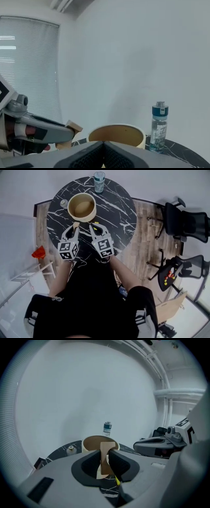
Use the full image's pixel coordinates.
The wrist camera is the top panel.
From the viewpoint of this photo, pixel (124,103) is 66 cm away.
From the viewpoint of this photo, the container at (116,134) is 28 cm away.
From the viewpoint of this photo, pixel (93,143) is 8 cm away.
From the viewpoint of this photo, pixel (111,40) is 78 cm away.
